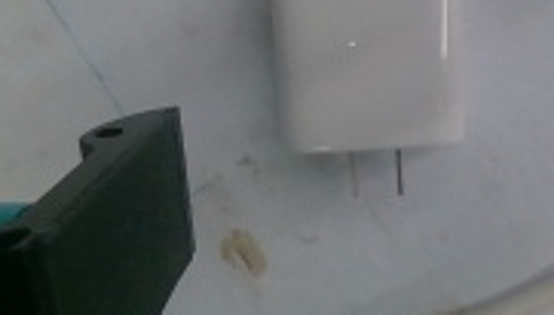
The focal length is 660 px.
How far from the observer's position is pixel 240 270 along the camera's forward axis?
0.21 metres

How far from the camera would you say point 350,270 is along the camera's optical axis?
0.664 ft

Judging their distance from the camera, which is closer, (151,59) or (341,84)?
(341,84)

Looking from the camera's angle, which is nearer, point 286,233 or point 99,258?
point 99,258

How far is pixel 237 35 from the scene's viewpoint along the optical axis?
7.52 inches

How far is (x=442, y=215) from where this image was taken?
195 mm

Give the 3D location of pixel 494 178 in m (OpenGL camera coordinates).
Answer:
(0.065, -0.006, -0.190)

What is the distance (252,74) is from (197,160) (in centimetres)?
3.0

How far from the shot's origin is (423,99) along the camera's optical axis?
172 millimetres

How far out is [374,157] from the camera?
194 millimetres

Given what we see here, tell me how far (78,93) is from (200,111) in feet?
0.12

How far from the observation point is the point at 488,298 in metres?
0.20

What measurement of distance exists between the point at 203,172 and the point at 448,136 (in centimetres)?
7.3

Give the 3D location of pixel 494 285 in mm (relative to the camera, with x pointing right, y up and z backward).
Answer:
(67, -40, -197)

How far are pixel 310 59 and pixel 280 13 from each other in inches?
0.55

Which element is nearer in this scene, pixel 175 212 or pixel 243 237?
pixel 175 212

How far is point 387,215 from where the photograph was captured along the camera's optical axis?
197 mm

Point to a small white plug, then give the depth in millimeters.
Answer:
[365,50], 171 millimeters
